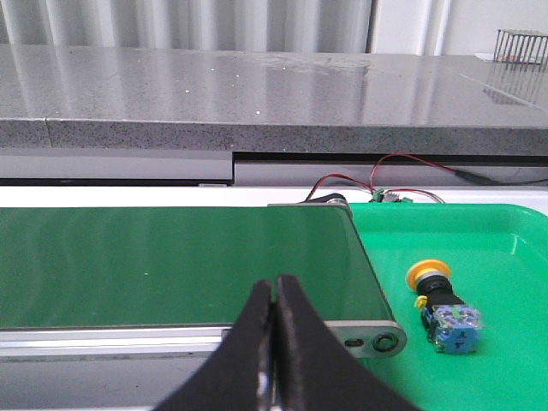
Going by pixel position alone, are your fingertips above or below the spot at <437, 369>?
above

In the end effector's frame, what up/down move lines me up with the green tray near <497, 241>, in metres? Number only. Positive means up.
-0.138

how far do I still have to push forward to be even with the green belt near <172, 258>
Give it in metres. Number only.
0.182

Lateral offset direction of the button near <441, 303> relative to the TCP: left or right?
right

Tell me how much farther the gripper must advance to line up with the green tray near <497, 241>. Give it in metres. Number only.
0.321

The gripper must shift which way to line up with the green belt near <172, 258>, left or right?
left

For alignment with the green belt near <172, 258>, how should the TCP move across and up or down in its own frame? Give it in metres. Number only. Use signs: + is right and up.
(-0.078, -0.084)

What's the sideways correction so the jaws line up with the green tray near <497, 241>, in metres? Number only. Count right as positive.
+0.241

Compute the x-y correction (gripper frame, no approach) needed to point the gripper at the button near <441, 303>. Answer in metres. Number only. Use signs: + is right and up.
(+0.130, -0.127)

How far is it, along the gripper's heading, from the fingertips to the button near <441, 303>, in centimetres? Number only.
18.8

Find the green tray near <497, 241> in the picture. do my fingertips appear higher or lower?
lower

